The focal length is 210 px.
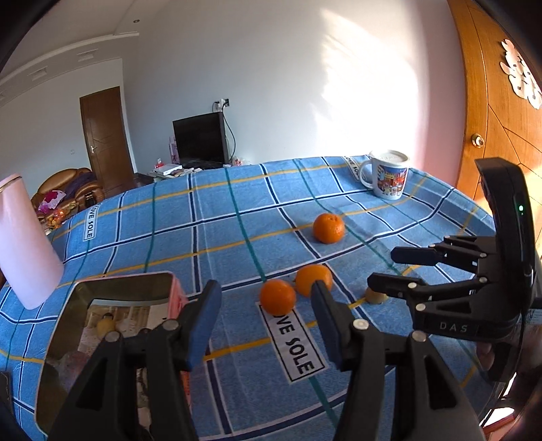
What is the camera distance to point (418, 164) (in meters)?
0.853

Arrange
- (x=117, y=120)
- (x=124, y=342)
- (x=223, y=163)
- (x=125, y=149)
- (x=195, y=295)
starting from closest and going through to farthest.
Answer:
(x=124, y=342)
(x=195, y=295)
(x=223, y=163)
(x=117, y=120)
(x=125, y=149)

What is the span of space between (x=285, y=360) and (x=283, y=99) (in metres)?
1.428

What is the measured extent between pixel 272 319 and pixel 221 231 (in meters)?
0.182

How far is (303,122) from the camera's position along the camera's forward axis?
3.874 feet

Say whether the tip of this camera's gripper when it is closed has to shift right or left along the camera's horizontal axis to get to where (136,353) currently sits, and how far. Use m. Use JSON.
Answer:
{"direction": "left", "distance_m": 0.051}

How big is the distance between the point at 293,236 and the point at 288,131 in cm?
119.8

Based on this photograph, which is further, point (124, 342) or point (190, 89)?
point (190, 89)

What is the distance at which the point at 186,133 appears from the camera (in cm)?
169.9

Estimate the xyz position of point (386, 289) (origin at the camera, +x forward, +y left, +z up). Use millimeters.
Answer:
(148, -102, -48)

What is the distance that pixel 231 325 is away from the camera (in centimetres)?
18.6

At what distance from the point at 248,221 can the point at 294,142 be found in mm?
1138

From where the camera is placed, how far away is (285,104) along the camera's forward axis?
1180 mm

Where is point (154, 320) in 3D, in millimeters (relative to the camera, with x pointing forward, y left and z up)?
(187, 119, -95)

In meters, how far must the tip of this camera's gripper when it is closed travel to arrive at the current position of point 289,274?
0.119

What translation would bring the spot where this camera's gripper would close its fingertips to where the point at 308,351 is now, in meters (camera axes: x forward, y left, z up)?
(0.029, -0.039, -0.071)

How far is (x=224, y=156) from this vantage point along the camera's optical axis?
1545mm

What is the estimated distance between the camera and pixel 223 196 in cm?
38.3

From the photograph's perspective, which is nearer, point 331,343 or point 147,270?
point 331,343

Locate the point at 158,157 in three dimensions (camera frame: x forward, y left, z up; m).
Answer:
(2.715, 1.623, 1.131)

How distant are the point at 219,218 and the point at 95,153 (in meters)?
4.236

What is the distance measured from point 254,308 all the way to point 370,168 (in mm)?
430

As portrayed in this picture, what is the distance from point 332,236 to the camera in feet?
0.915

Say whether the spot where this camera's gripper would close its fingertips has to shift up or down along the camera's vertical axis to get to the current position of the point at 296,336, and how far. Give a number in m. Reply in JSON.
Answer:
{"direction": "down", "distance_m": 0.062}

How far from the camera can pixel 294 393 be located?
0.126 m

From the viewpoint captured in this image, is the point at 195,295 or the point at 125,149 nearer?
the point at 195,295

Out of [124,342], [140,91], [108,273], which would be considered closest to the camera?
[124,342]
